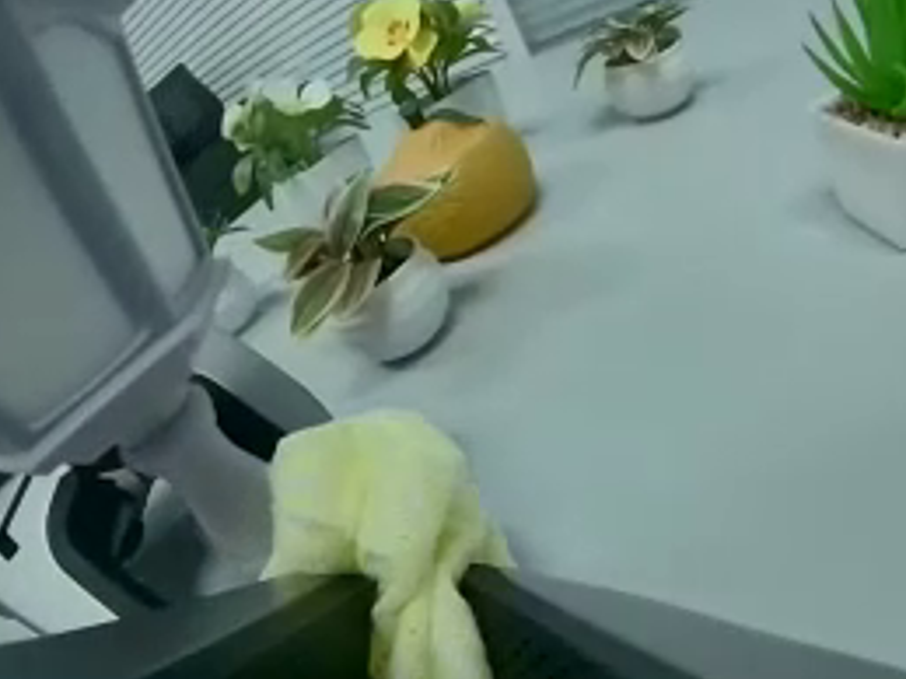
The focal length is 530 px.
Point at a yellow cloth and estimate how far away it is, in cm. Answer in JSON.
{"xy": [372, 495], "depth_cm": 10.4}
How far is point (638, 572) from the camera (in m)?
0.121
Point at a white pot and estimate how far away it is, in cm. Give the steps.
Pixel: (404, 313)
Opposite edges: (365, 353), (442, 272)
Span in the image = √((442 − 365)² + (353 − 272)²) = 112 px
True span ≈ 5.1 cm
Depth = focal length × true span ÷ span in the image = 530 × 5.1 ÷ 112 = 24.1 cm
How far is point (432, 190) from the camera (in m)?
0.216
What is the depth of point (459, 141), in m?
0.293
